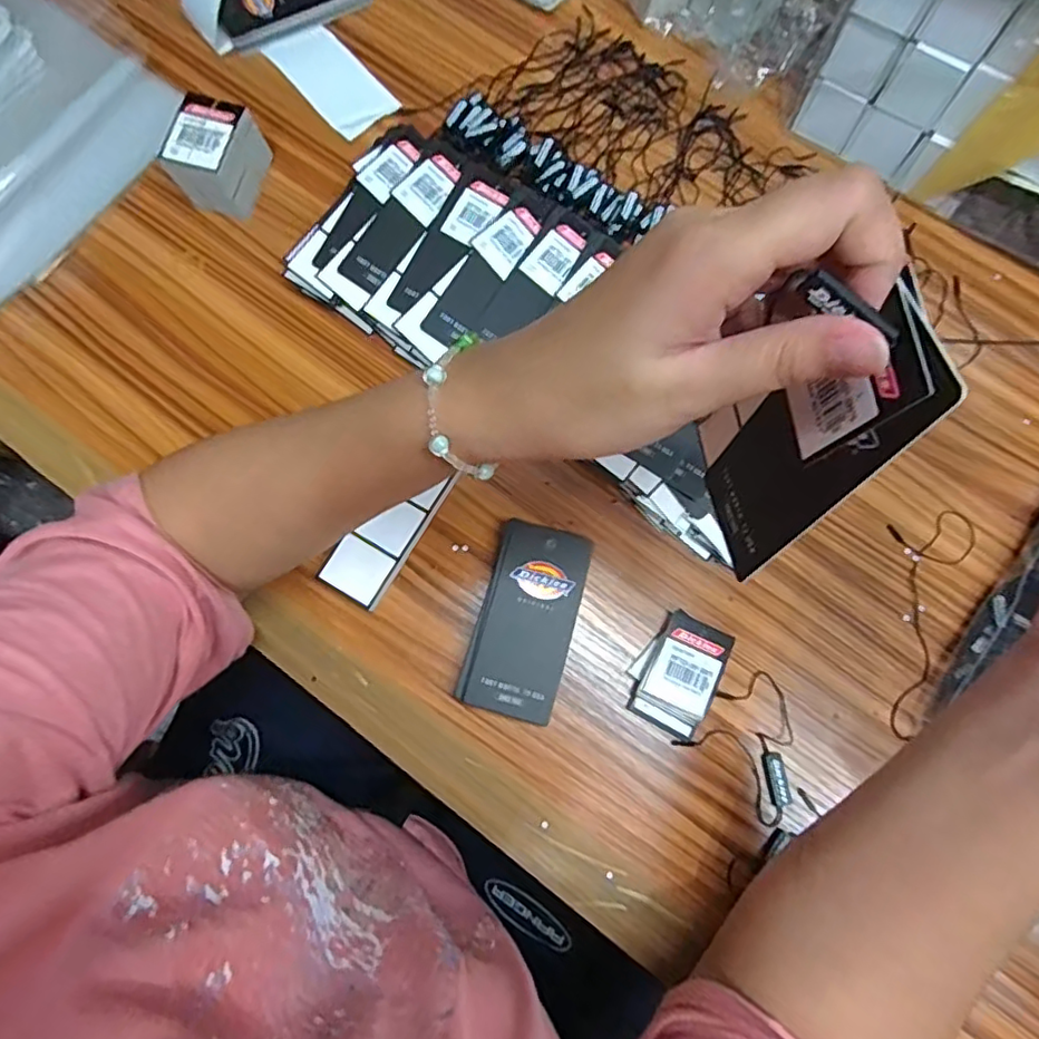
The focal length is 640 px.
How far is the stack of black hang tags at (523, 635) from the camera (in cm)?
37.6
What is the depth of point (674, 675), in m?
0.36
